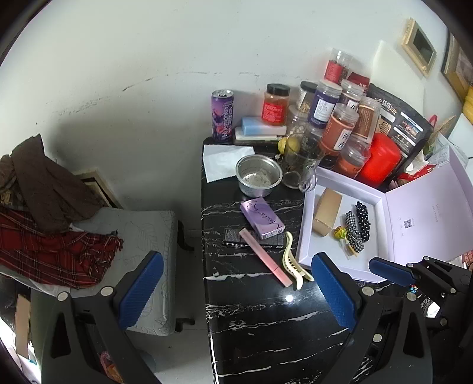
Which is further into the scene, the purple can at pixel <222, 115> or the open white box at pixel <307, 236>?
I'd go with the purple can.
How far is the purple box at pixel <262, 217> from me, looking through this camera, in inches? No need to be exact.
Looks like 13 in.
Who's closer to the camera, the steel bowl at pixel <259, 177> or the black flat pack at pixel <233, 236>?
Should be the black flat pack.
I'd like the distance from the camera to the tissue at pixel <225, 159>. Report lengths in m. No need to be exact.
0.43 m or so.
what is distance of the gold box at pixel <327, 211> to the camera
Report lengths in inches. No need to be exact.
The gold box at pixel <327, 211> sits about 13 in away.
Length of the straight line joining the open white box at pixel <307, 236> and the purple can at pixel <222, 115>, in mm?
It comes to 341 mm.
